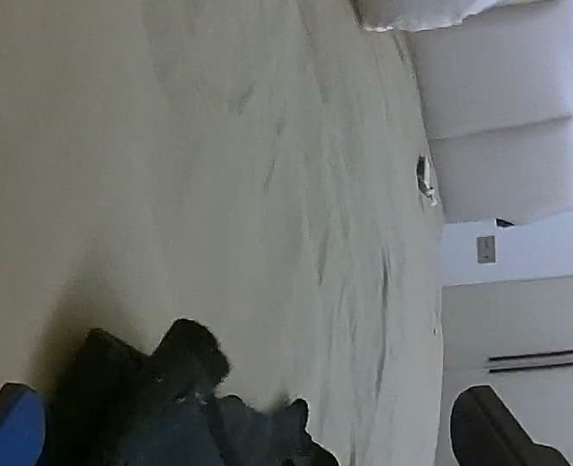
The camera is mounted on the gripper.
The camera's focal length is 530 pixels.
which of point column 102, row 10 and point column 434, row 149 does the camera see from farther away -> Point column 434, row 149 is more distant.
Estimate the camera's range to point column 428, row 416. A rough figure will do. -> Roughly 4 ft from the viewpoint.
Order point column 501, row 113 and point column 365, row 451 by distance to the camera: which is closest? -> Point column 365, row 451 sits closer.
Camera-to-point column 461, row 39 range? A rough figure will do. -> The depth is 5 ft.
